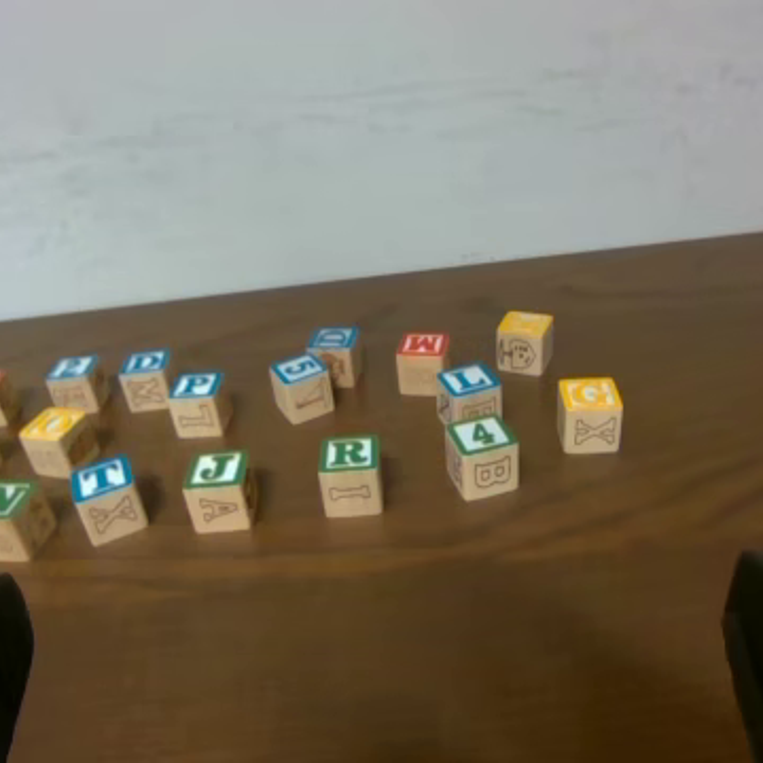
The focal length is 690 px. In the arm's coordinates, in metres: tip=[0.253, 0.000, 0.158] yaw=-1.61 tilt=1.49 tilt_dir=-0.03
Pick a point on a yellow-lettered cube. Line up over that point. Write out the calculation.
Yellow-lettered cube: pixel (60, 441)
Where the gripper would land: below the picture
Gap right in the picture: about -0.192 m
Gap up in the picture: about 0.263 m
Picture right, in the arm's axes = (cos(yaw), sin(yaw)) = (cos(-1.61), sin(-1.61)) = (-0.039, -0.999)
Picture up, in the arm's axes = (-sin(yaw), cos(yaw)) = (0.999, -0.039)
Move = gap right * picture right + gap up * picture up = -0.192 * (-0.039, -0.999) + 0.263 * (0.999, -0.039) = (0.270, 0.182) m
New position = tip + move = (0.253, 0.000) + (0.270, 0.182) = (0.523, 0.182) m
Length of the move = sqrt(0.270^2 + 0.182^2) = 0.326 m
Already lined up (within 0.02 m)? 0.326 >= 0.02, so no
